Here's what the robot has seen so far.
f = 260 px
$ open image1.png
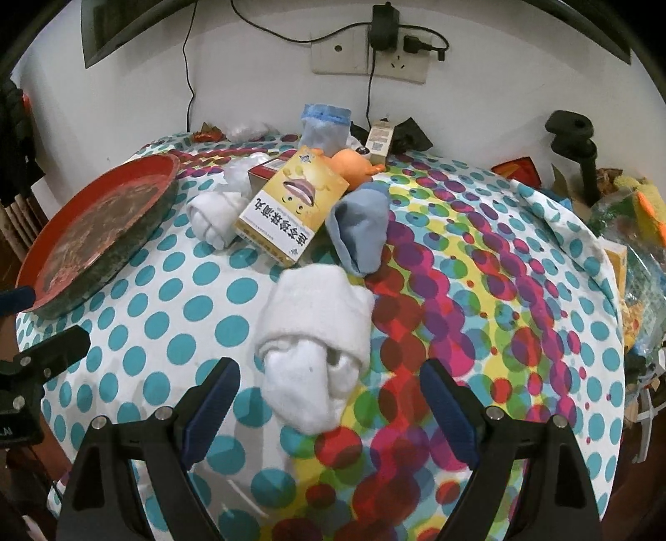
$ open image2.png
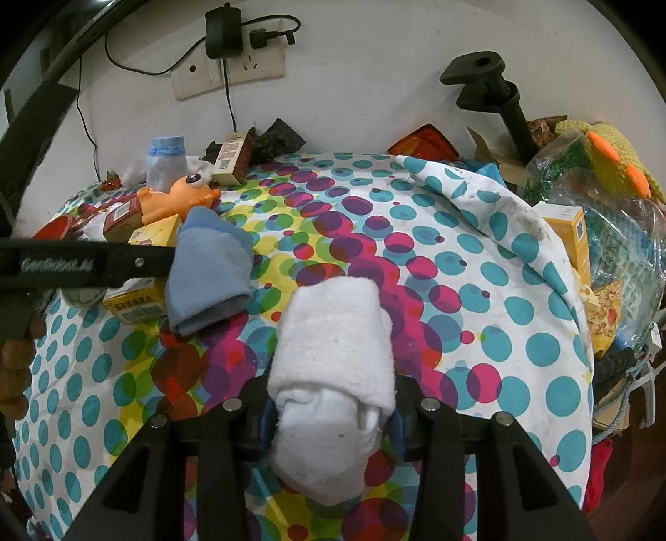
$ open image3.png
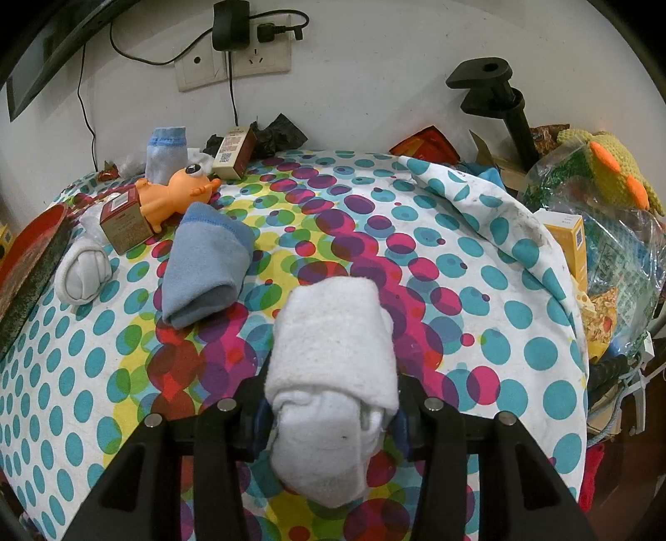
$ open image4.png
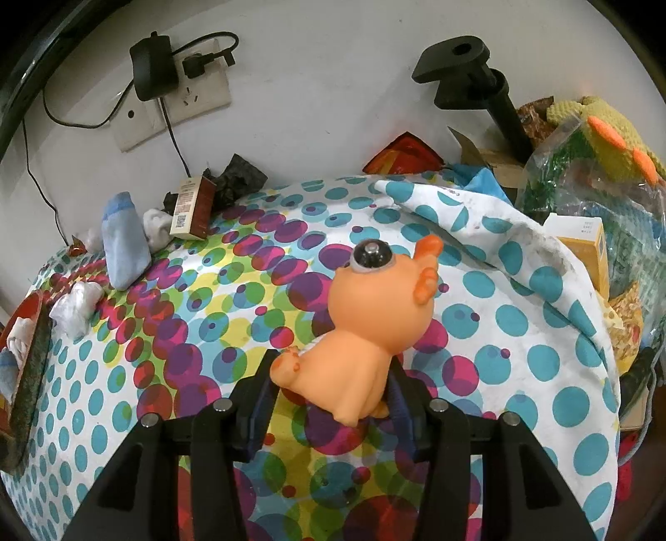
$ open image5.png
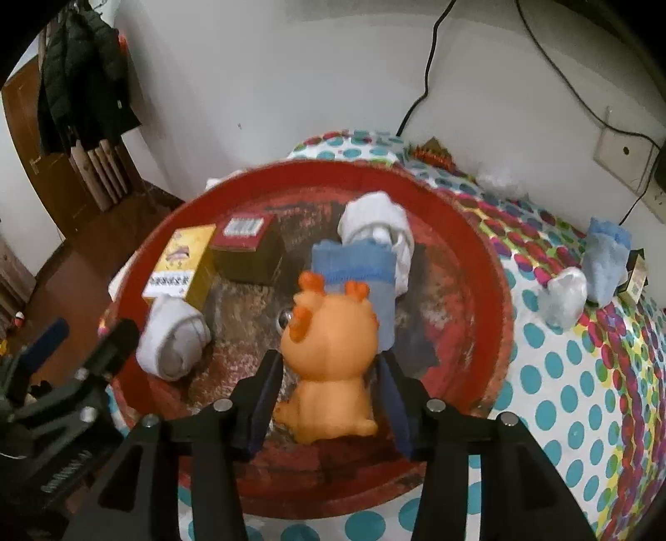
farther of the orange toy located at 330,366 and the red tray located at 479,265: The red tray.
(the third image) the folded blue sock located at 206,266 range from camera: 123 millimetres.
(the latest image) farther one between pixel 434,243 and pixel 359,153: Pixel 359,153.
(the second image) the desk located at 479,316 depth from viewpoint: 140 millimetres.
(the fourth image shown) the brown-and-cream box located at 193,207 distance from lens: 212 millimetres.
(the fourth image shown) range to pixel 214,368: 141 millimetres.
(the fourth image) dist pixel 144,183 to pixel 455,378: 402 millimetres.
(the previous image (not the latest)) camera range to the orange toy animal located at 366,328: 89 millimetres.
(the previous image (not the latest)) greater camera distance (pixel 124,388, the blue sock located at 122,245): The blue sock located at 122,245.
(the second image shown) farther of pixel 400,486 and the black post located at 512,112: The black post located at 512,112.
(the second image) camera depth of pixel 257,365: 130 millimetres.
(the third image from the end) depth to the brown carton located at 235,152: 237 millimetres.
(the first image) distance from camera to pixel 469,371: 141 millimetres.
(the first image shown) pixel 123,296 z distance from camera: 180 millimetres.
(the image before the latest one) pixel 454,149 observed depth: 250 millimetres.
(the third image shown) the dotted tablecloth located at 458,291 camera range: 157 millimetres.
